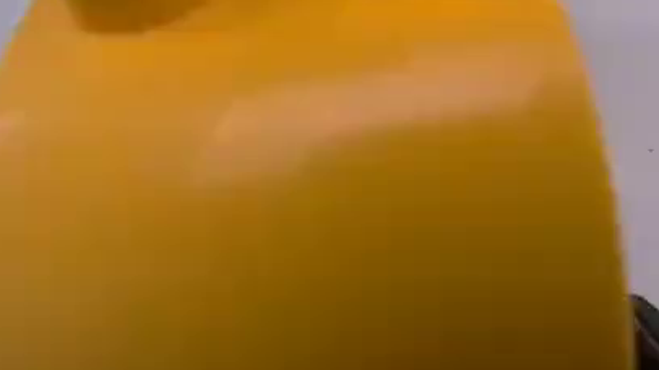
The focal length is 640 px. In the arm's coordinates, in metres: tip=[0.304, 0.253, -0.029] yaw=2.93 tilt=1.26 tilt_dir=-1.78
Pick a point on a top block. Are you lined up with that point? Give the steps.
Top block: at (291, 240)
Where the gripper would land if lowered vertically: (420, 335)
Gap right in the picture ≈ -0.007 m
Gap up in the picture ≈ -0.024 m (measured parallel to the ground, though from here the point appears above the landing spot)
Picture right, in the arm's axes = (cos(yaw), sin(yaw)) = (cos(2.93), sin(2.93)) = (-0.978, 0.210)
Picture up, in the arm's axes = (-sin(yaw), cos(yaw)) = (-0.210, -0.978)
Move = gap right × picture right + gap up × picture up = -0.007 × (-0.978, 0.210) + (-0.024) × (-0.210, -0.978) = (0.012, 0.022) m
Target = tip + move = (0.304, 0.253) + (0.012, 0.022) = (0.316, 0.275) m
Distance to move = √(0.012² + 0.022²) = 0.025 m
Lined up (within 0.02 m)? 0.025 ≥ 0.02, so no
